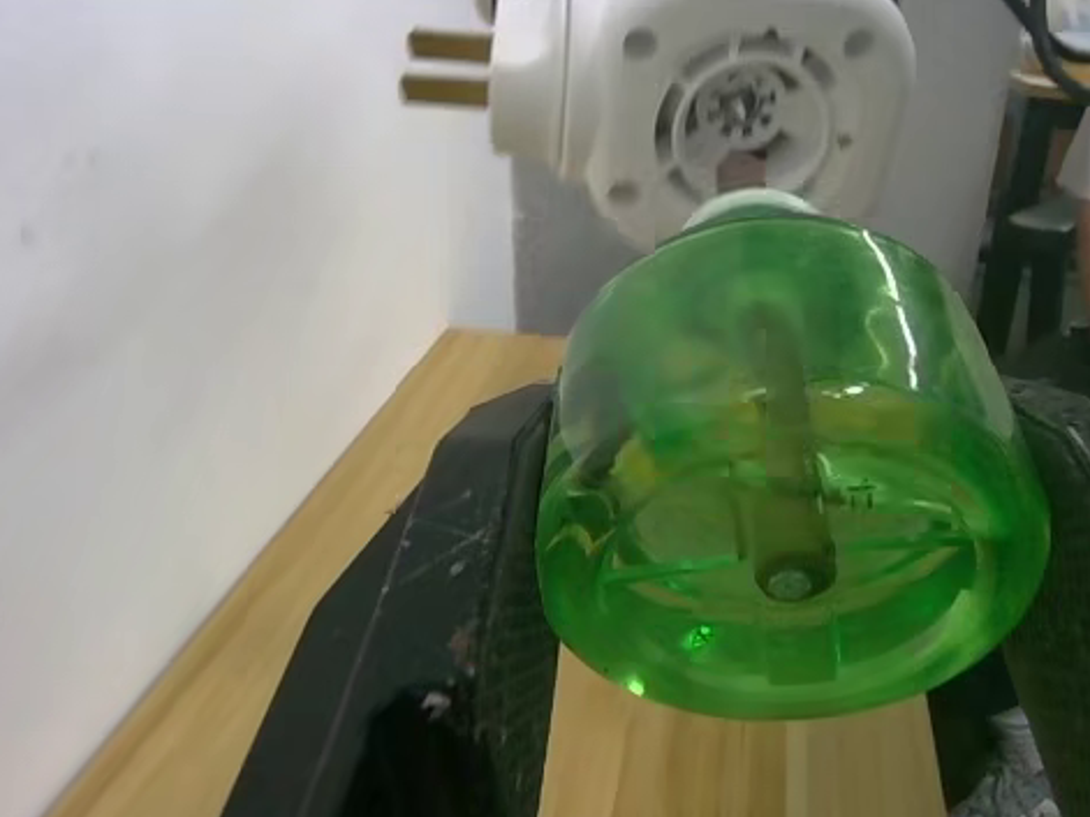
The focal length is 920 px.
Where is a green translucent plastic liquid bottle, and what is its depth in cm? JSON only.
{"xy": [792, 524], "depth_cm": 7.3}
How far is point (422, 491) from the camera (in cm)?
7.5
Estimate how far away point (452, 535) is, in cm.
6.9
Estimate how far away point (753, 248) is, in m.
0.082
